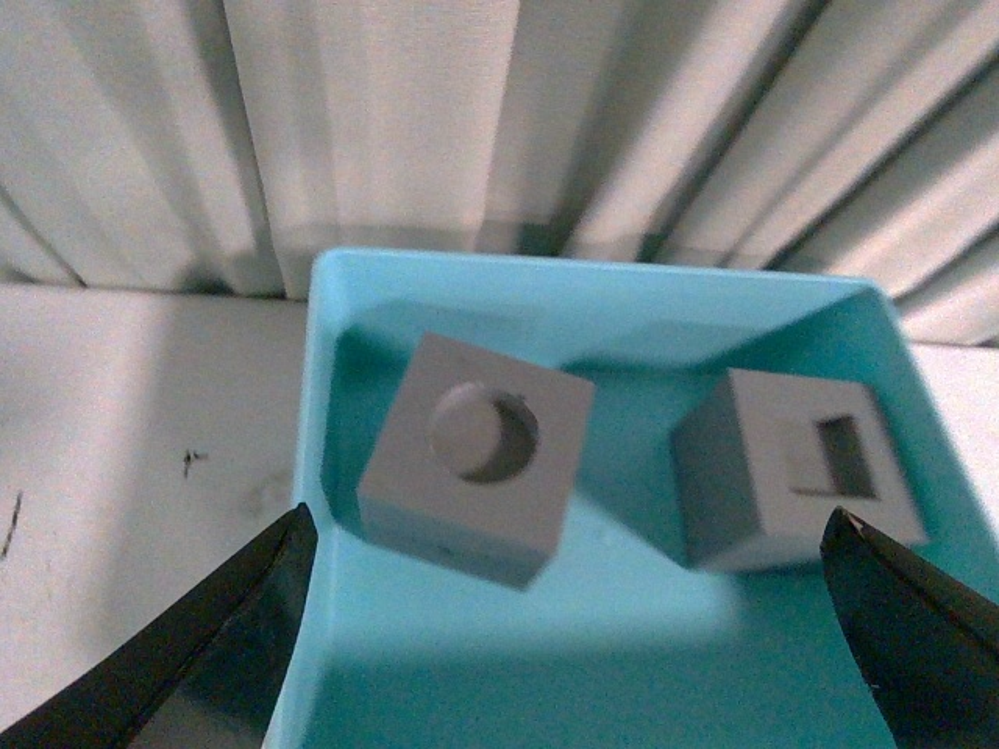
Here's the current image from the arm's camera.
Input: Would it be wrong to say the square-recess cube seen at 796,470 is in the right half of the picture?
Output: No.
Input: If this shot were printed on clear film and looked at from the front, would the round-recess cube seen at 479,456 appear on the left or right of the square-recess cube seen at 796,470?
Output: Left.
